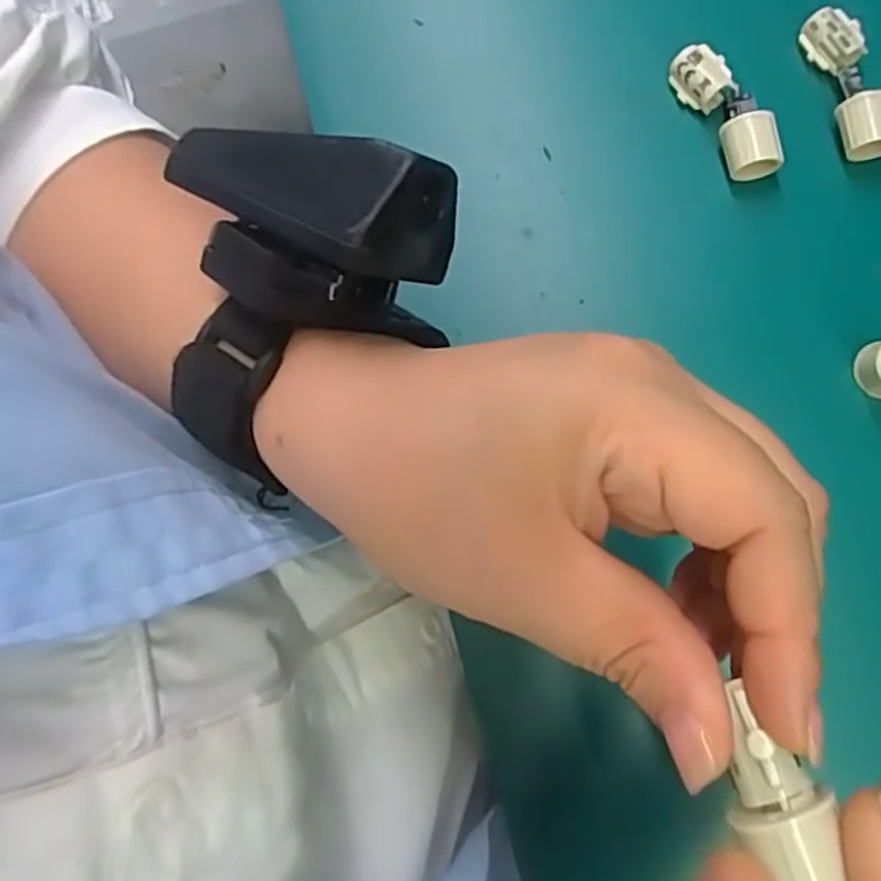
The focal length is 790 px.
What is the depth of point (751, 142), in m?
0.280
